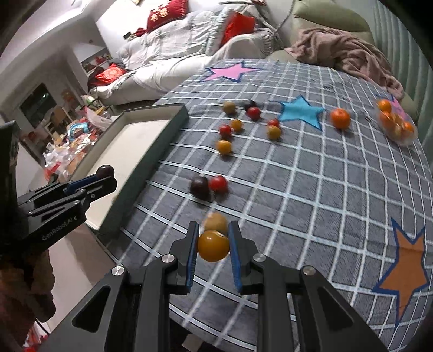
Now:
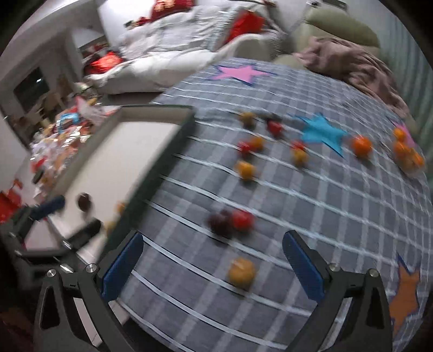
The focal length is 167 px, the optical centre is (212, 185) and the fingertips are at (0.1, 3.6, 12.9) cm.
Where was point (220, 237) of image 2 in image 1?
[200, 200]
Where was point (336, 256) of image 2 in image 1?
[312, 213]
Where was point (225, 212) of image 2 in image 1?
[202, 179]
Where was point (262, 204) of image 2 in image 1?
[237, 172]
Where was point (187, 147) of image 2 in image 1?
[180, 137]
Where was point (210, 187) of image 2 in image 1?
[194, 163]
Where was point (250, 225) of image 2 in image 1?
[225, 189]
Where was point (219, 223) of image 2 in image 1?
[197, 186]
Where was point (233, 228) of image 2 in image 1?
[210, 191]
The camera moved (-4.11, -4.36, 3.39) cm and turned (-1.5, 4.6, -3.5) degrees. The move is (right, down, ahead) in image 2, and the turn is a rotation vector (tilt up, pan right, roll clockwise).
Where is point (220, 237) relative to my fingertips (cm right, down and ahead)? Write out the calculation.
Same point in image 1: (200, 200)
Lens distortion: small
With the camera's turn undone = (200, 200) rotated by (1.5, -4.6, 3.5) degrees = (186, 195)
Shift in y = 195 - 237 = -42 px
Pixels from centre = 195 - 185 = 10 px
Depth = (focal length · move down - pixels from centre · move ahead) / shift = (167 · (-4.36) - 10 · 3.39) / (-42) = (-728.12 - 33.9) / (-42) = -762.02 / (-42) = 18.1 cm
Right of the camera ≈ 1.0 cm
Down from the camera ≈ 5.9 cm
From the fingertips = (right, down, depth) - fingertips = (1.0, 5.9, 18.1) - (0.1, 3.6, 12.9) = (0.9, 2.3, 5.2) cm
Between the fingers? no
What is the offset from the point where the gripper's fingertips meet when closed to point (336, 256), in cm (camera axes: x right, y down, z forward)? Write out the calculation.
Same point in image 1: (312, 213)
Lens distortion: too large to triangulate
Estimated depth ≈ 13.6 cm
Right of the camera ≈ 13.9 cm
Down from the camera ≈ 8.0 cm
From the fingertips = (right, down, depth) - fingertips = (13.9, 8.0, 13.6) - (0.1, 3.6, 12.9) = (13.8, 4.4, 0.7) cm
Between the fingers? no
